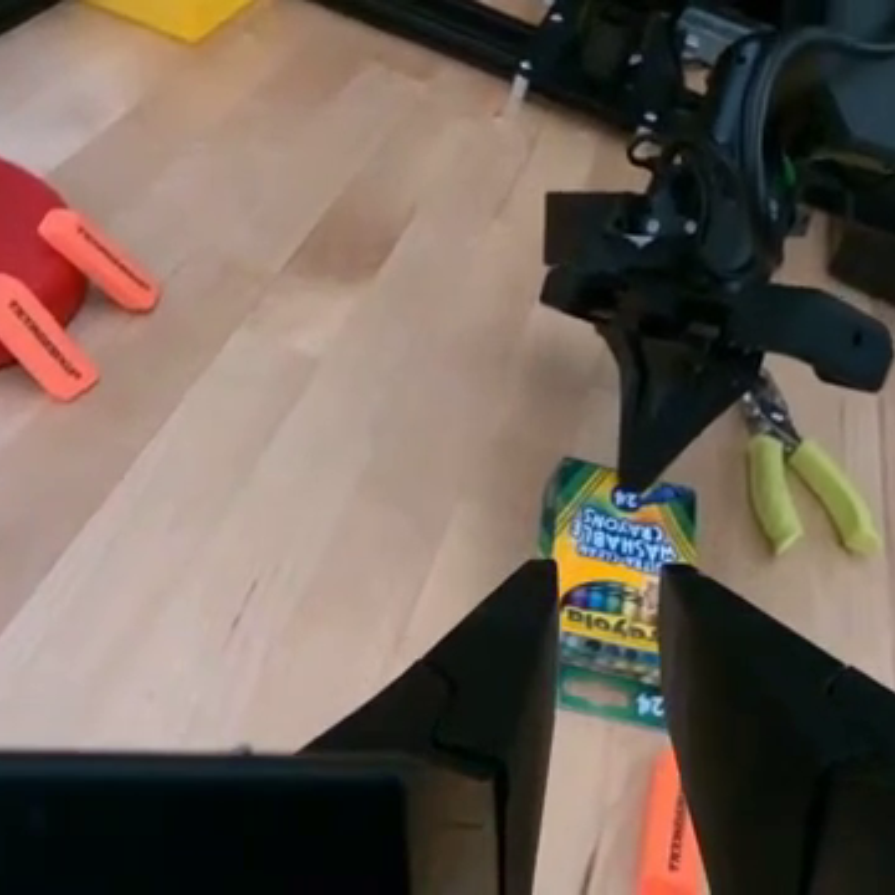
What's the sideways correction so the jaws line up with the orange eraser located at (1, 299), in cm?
24.0 centimeters to the left
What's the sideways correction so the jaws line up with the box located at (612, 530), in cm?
2.8 centimeters to the right
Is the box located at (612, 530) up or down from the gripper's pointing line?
down
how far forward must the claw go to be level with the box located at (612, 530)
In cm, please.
around 24.7 centimeters
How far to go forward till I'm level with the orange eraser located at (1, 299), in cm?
around 25.0 centimeters
